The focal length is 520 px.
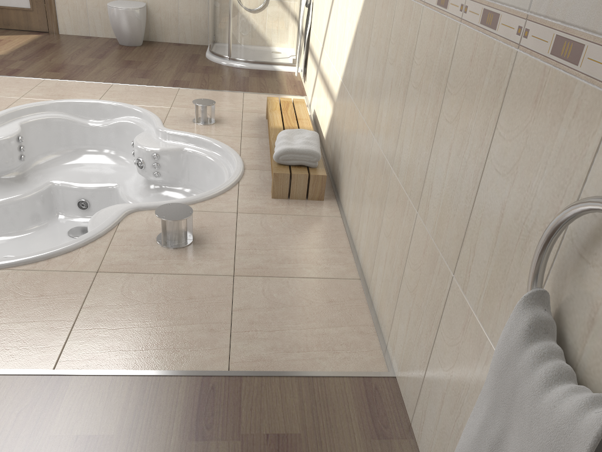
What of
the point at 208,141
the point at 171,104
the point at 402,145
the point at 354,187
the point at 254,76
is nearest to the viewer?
the point at 402,145

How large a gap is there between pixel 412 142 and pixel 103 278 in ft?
3.91

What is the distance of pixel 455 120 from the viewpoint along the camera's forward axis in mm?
1218

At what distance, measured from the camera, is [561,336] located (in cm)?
79

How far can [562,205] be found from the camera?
800mm

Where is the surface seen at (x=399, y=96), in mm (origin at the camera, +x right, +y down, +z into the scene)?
(316, -414, 1673)

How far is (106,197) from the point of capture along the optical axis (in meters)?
3.43

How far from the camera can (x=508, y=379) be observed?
2.64 ft

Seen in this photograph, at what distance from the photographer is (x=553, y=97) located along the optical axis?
83 cm

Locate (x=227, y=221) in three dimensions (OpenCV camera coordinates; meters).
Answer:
(-0.33, -0.02, 2.33)

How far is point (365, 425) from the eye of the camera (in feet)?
4.69

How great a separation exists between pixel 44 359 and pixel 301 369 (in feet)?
2.48

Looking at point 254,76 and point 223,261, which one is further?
point 254,76

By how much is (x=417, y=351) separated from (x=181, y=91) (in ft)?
10.4

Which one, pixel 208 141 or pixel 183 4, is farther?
pixel 183 4

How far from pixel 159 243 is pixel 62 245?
1.19 ft

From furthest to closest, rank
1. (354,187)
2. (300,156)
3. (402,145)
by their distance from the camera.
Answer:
1. (300,156)
2. (354,187)
3. (402,145)

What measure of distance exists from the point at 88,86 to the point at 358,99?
2.51m

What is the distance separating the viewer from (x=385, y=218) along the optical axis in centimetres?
177

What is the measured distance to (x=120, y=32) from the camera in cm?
503

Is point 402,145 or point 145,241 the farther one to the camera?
point 145,241

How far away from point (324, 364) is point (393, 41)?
109cm

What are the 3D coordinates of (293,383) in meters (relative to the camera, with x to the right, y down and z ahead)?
(-0.02, 0.46, 1.54)
